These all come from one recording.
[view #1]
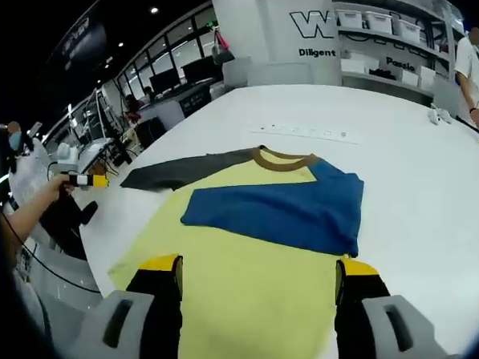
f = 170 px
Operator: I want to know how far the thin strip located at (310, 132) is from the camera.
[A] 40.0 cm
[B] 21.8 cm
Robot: A
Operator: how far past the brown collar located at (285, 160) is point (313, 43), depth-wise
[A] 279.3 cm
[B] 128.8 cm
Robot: B
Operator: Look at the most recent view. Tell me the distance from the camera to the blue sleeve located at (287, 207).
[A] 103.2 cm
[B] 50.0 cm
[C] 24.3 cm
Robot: C
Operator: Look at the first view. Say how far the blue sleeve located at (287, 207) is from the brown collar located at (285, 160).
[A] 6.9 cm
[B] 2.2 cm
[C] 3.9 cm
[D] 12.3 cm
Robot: D
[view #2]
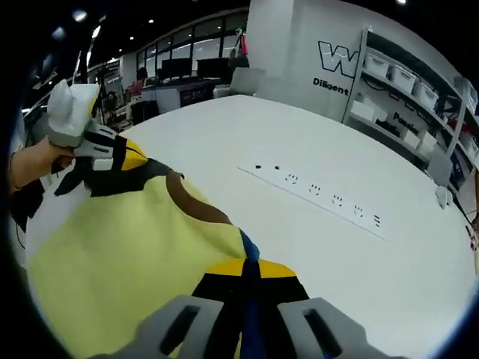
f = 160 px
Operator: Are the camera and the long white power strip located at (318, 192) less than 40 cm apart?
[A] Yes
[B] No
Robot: A
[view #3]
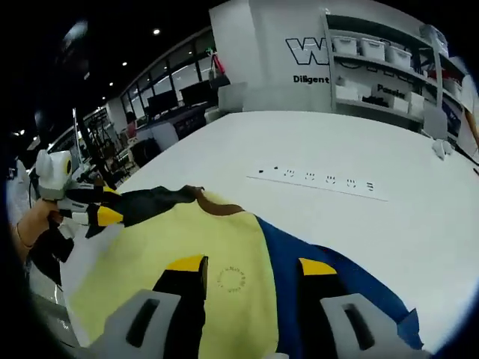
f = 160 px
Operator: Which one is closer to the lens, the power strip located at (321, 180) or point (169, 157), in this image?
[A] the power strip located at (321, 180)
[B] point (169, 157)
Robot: A
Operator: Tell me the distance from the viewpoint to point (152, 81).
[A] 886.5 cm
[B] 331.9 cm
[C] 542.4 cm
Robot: B
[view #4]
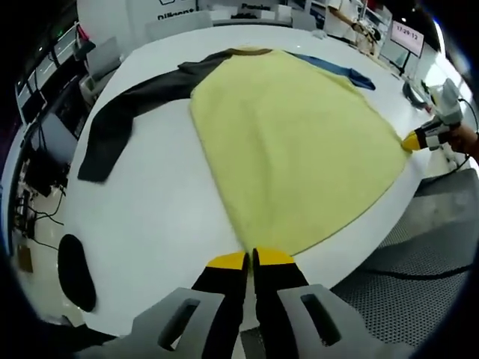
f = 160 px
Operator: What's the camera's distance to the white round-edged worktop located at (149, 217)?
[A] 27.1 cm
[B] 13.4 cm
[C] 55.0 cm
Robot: B
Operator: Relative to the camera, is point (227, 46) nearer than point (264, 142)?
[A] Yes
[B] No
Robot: B
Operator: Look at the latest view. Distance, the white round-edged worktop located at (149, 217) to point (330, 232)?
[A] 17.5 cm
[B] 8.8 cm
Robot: A
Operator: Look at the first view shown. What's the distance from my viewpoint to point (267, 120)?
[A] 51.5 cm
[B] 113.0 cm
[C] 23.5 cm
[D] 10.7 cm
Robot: A
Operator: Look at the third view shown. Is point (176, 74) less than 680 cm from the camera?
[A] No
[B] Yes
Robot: B
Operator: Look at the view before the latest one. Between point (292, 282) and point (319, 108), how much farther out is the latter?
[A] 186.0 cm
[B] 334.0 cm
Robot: A
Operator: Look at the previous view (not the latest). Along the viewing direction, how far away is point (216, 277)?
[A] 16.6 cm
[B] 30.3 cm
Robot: A
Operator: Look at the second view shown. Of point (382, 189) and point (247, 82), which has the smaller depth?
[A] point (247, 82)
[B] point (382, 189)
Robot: B
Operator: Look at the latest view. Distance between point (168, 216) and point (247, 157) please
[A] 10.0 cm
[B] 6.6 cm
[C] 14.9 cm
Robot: A
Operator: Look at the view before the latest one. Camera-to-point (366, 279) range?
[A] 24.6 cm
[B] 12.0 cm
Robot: B
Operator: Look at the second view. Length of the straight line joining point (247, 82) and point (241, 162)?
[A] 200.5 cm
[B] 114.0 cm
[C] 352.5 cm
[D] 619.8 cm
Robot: A
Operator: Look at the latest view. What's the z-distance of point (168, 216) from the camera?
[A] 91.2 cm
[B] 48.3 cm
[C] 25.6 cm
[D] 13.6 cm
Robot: D
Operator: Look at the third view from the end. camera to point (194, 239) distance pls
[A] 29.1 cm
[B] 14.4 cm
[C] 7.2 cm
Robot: B
